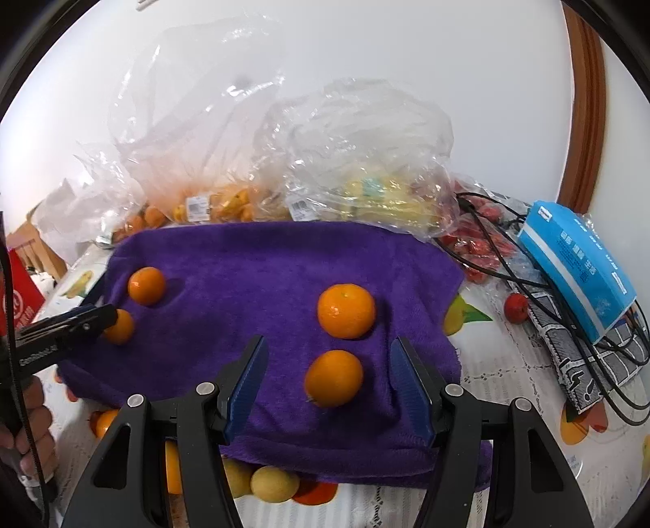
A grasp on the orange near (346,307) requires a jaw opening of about 4.0 centimetres.
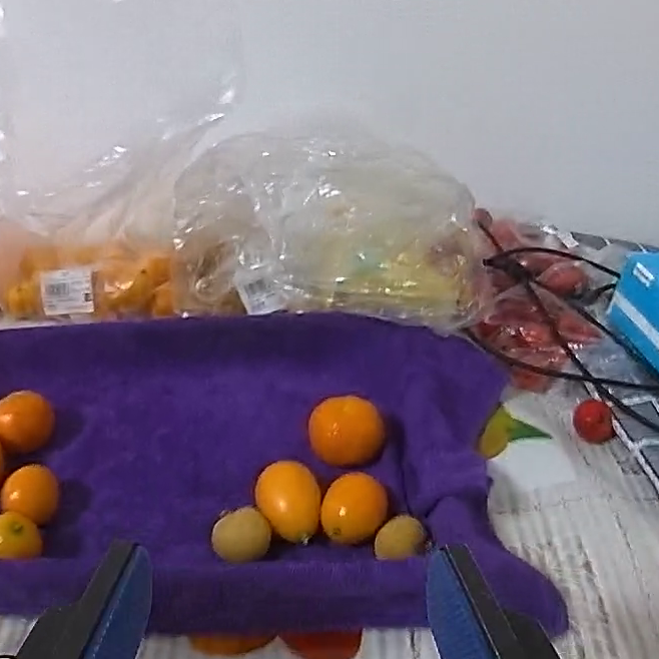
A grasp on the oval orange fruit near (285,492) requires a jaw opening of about 3.0 centimetres.
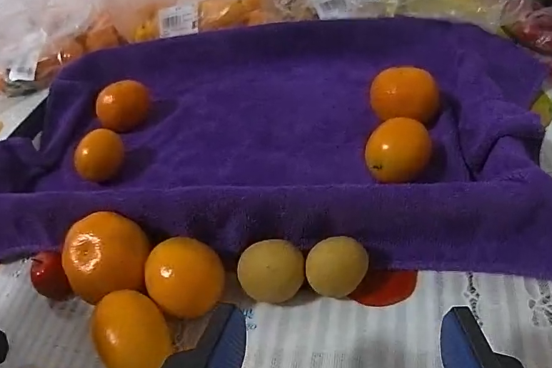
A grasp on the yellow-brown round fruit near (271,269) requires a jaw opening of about 2.7 centimetres.
